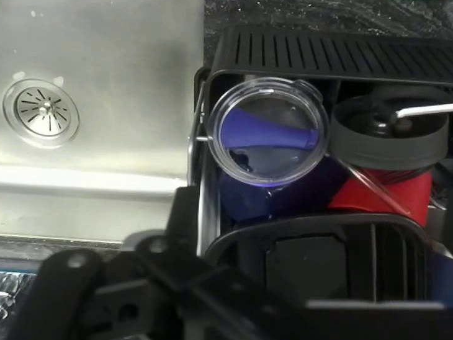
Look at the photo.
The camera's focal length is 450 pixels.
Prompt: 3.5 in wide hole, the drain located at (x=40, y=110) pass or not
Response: no

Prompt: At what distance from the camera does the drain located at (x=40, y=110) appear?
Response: 700 mm or so.

